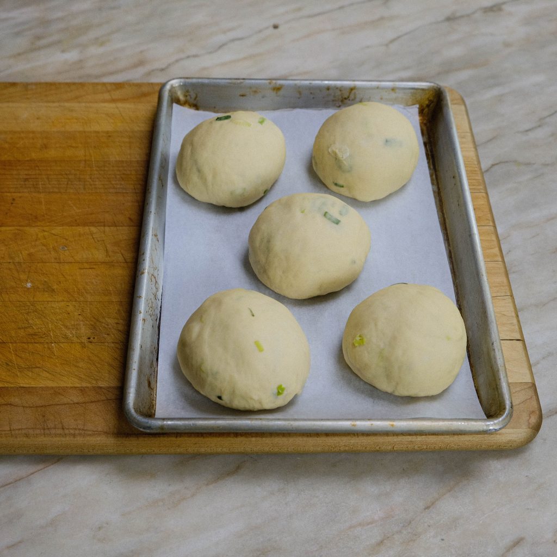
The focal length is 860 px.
I need the actual distance from the rimmed baking pan at [449, 226] to the smooth dough ball at [244, 351], not the on-screen one.
A. 19.5 cm
B. 12.2 cm
Answer:
A
Which has the larger distance to the camera, the spot at [540, 169] or the parchment paper at [322, 316]?
A. the spot at [540, 169]
B. the parchment paper at [322, 316]
Answer:
A
Compute the depth of the spot at [505, 62] in camera coordinates.
A. 81.2 cm
B. 132.6 cm
C. 49.7 cm
D. 216.5 cm
Answer:
A
distance the parchment paper at [322, 316] and the spot at [488, 70]
A. 34.5 cm
B. 76.4 cm
C. 51.3 cm
Answer:
A
Please tell me whether the rimmed baking pan at [449, 226] or the smooth dough ball at [244, 351] is farther from the camera.
A. the rimmed baking pan
B. the smooth dough ball
Answer:
A
For this photo, is the spot at [106, 189] or the spot at [488, 70] closer to the camera?
A. the spot at [106, 189]
B. the spot at [488, 70]
Answer:
A
Work out how far the spot at [106, 189] is from the spot at [540, 169].
A. 7.9 cm
B. 16.9 cm
C. 3.7 cm
D. 36.3 cm
Answer:
D
